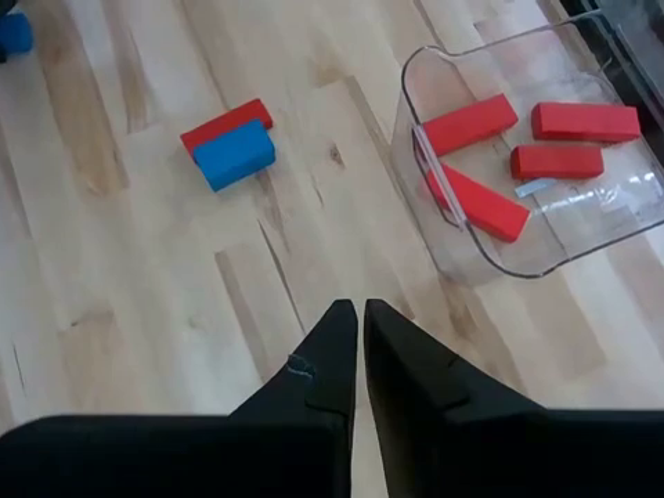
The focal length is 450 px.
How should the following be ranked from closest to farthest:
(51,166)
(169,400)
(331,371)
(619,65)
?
(331,371) < (169,400) < (51,166) < (619,65)

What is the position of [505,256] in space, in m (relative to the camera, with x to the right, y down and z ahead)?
(0.146, 0.006, 0.382)

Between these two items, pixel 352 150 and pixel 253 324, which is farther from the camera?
pixel 352 150

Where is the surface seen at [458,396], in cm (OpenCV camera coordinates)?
(1.8, 2.1, 6.3)

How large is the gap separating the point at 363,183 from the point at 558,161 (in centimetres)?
16.8

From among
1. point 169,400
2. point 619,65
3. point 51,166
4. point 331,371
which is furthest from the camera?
point 619,65

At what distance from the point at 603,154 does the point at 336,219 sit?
0.253 m

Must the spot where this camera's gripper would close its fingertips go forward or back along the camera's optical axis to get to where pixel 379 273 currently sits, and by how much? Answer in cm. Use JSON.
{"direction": "forward", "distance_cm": 26.2}

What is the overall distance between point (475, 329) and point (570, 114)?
0.689 feet

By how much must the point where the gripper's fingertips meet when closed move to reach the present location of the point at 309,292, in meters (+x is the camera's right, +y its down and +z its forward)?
(-0.027, 0.017, 0.254)

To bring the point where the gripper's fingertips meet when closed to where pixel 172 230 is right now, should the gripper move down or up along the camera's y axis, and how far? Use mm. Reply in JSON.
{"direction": "up", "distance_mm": 33}

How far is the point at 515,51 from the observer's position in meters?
0.431

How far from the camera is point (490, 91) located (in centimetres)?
41.9

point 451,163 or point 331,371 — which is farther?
point 451,163

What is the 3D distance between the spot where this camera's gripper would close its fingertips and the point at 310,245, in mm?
265

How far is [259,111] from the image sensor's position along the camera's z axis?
0.381 meters

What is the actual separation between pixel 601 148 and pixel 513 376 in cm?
22.4

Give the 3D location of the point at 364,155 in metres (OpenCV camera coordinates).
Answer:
(0.028, -0.082, 0.395)

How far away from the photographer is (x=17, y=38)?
384mm

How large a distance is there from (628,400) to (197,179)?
0.395m

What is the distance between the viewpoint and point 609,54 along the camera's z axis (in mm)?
423

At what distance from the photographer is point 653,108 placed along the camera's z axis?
0.406 m

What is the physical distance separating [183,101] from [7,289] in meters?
0.210

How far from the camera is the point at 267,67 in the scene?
41.0 centimetres

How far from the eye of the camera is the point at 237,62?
409 millimetres

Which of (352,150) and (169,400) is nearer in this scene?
(169,400)

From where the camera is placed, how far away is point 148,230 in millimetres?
366
